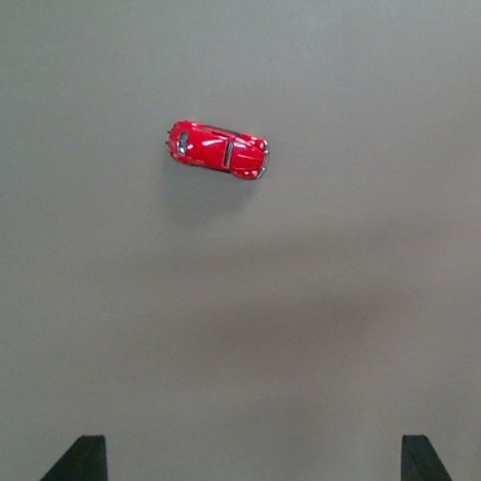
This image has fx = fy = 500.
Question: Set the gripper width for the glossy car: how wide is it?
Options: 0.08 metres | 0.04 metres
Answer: 0.04 metres

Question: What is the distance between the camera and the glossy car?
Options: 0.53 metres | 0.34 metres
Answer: 0.53 metres

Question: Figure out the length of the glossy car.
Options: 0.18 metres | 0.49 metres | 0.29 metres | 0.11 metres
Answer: 0.11 metres

